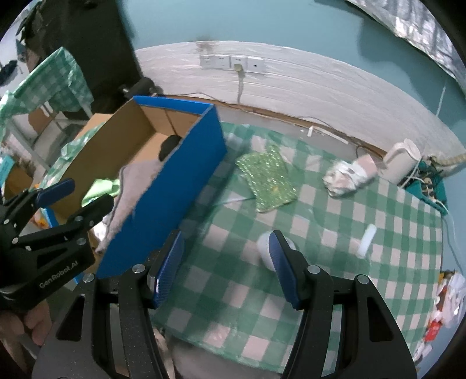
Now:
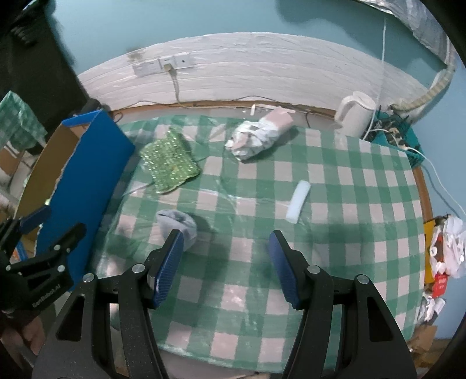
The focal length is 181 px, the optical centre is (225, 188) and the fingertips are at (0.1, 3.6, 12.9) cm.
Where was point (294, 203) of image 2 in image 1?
[363, 242]
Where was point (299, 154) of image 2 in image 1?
[371, 200]
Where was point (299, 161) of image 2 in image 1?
[370, 205]
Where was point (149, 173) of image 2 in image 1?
[248, 186]
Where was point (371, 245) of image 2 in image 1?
[403, 285]
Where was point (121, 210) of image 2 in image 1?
[212, 220]
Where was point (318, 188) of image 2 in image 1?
[379, 232]
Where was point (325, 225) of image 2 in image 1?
[378, 263]
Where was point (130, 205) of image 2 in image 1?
[223, 217]
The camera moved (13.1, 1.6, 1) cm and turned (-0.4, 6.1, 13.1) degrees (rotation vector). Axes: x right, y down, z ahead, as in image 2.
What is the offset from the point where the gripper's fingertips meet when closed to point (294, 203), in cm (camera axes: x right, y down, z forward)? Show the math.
Same point in image 1: (363, 242)
Lens distortion: too large to triangulate
Estimated depth: about 25.2 cm
Right of the camera: about 10.2 cm
Down from the camera: about 2.2 cm
From the fingertips = (right, down, depth) - fingertips = (10.2, 2.2, 25.2) - (0.1, 3.6, 12.9) = (10.1, -1.4, 12.3) cm
Is that point where the fingertips would close? no
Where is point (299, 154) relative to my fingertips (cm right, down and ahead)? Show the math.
Same point in image 1: (371, 200)
Lens distortion: too large to triangulate
Estimated depth: about 29.0 cm
Right of the camera: about 12.9 cm
Down from the camera: about -5.9 cm
From the fingertips = (right, down, depth) - fingertips = (12.9, -5.9, 29.0) - (0.1, 3.6, 12.9) = (12.8, -9.5, 16.1) cm
Is that point where the fingertips would close? no
